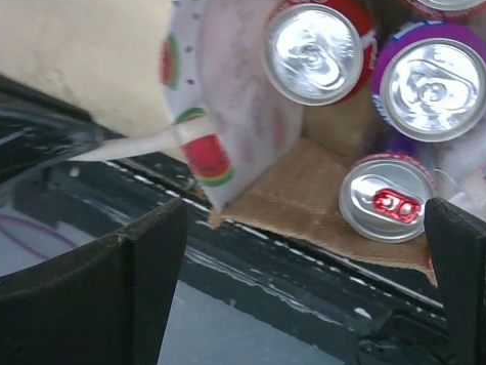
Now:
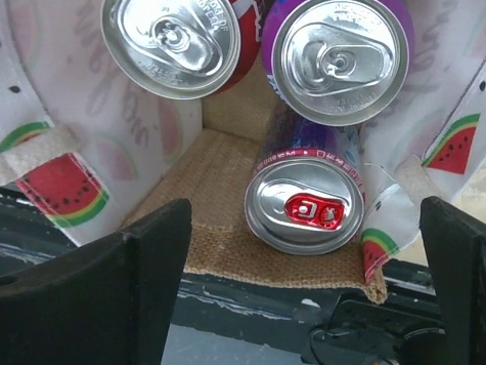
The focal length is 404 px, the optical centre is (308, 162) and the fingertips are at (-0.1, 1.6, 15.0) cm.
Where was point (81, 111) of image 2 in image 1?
[225, 105]
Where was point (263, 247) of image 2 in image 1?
[348, 230]
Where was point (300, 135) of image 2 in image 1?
[392, 145]
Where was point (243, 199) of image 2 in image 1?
[337, 189]
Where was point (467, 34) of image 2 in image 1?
out of view
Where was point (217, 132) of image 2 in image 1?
[312, 142]
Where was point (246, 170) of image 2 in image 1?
[336, 173]
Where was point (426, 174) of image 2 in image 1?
out of view
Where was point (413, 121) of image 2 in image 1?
[484, 146]
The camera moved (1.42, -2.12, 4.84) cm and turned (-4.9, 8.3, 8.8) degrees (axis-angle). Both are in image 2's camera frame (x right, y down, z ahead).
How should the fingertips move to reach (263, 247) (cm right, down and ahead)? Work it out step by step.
Match in image 1: (348, 230)
Lens distortion: small
With the camera's turn undone = (348, 230) rotated by (4.9, -8.3, -8.8) degrees = (297, 192)
Shift in y = 192 - 247 = -55 px
Pixels from centre = 192 - 162 = 30 px
Depth = (focal length * move down - pixels from centre * move ahead) / shift = (404 * (-2.12) - 30 * 4.84) / (-55) = (-856.48 - 145.2) / (-55) = -1001.68 / (-55) = 18.2 cm
Right of the camera = (x - centre x) * depth / focal length = (263 - 308) * 18.2 / 404 = -2.0 cm
Down from the camera = (y - centre y) * depth / focal length = (247 - 162) * 18.2 / 404 = 3.8 cm
From the fingertips = (right, down, depth) - fingertips = (-2.0, 3.8, 18.2) - (-0.1, 1.6, 15.0) = (-1.9, 2.2, 3.2) cm
Between the fingers? no
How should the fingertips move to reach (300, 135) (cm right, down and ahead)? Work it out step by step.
Match in image 1: (392, 145)
Lens distortion: small
With the camera's turn undone = (392, 145) rotated by (4.9, -8.3, -8.8) degrees = (327, 103)
Shift in y = 103 - 135 = -32 px
Pixels from centre = 103 - 162 = -59 px
Depth = (focal length * move down - pixels from centre * move ahead) / shift = (404 * (-2.12) - (-59) * 4.84) / (-32) = (-856.48 - (-285.56)) / (-32) = -570.92 / (-32) = 17.8 cm
Right of the camera = (x - centre x) * depth / focal length = (300 - 308) * 17.8 / 404 = -0.4 cm
Down from the camera = (y - centre y) * depth / focal length = (135 - 162) * 17.8 / 404 = -1.2 cm
From the fingertips = (right, down, depth) - fingertips = (-0.4, -1.2, 17.8) - (-0.1, 1.6, 15.0) = (-0.3, -2.8, 2.8) cm
Between the fingers? no
